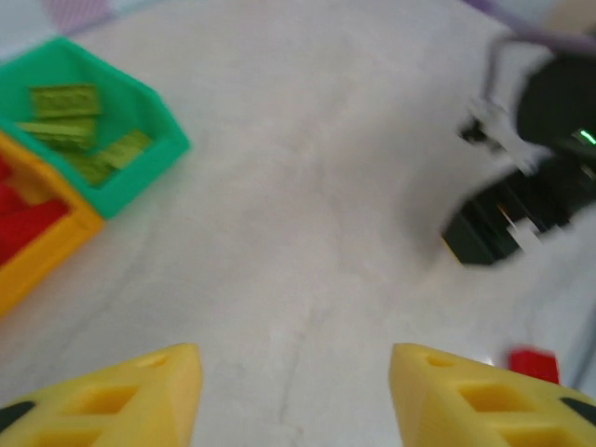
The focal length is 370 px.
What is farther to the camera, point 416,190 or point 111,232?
point 416,190

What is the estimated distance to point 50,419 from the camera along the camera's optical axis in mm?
58

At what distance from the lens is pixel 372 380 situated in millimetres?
328

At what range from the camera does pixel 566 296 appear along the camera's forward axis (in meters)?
0.386

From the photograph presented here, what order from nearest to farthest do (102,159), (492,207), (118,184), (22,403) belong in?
(22,403) < (492,207) < (118,184) < (102,159)

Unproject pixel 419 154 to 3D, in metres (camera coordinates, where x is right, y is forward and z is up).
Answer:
(0.160, 0.461, 0.089)

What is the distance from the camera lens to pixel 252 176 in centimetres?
42.2

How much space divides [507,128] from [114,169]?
1.257 ft

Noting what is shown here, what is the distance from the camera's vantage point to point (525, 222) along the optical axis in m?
0.292

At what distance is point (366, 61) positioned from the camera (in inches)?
21.15

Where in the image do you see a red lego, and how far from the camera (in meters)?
(533, 364), 0.325 meters

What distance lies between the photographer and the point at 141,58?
49.8cm

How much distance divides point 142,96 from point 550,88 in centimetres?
34.7

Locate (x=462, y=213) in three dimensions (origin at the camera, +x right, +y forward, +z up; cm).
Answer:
(14.8, 31.7, 1.0)

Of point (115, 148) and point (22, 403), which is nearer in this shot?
point (22, 403)

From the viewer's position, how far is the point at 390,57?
54.9cm

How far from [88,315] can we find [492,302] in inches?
15.56

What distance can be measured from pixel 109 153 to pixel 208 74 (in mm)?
178
